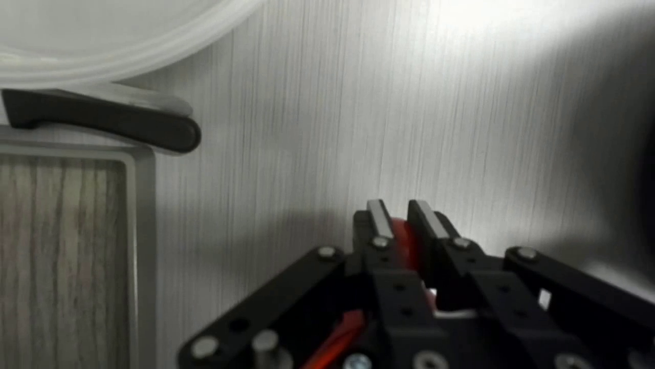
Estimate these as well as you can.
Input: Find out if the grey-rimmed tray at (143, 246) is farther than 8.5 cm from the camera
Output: yes
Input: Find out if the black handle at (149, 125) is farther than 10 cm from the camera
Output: yes
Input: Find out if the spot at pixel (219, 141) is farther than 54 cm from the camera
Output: no
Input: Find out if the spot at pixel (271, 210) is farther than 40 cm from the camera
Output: no
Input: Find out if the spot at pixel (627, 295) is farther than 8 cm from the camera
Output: yes
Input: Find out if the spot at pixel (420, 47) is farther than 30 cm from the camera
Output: no
